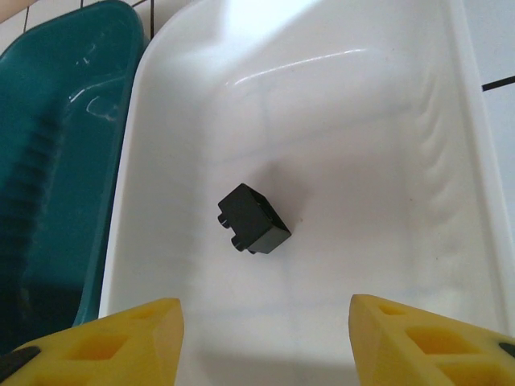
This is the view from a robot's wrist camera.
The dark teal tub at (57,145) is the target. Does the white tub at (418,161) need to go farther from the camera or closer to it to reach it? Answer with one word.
farther
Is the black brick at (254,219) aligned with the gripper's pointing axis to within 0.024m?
yes
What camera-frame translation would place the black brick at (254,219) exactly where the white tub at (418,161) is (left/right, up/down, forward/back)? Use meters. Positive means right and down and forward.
[+0.088, -0.031, +0.003]
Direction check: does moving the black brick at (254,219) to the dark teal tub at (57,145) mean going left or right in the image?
left
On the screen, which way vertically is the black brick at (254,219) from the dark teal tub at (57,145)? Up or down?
down
